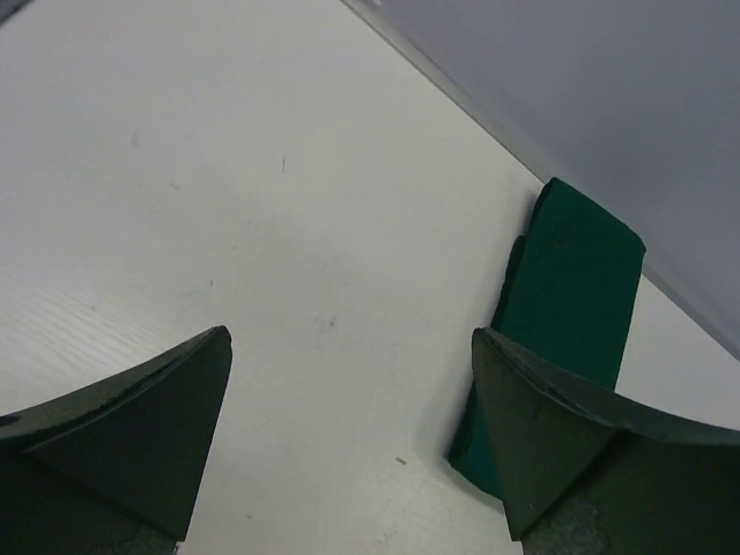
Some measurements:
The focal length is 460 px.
Question: What is the current distance between the fingertips and the green cloth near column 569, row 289? Give it in m.
Answer: 0.373 m.

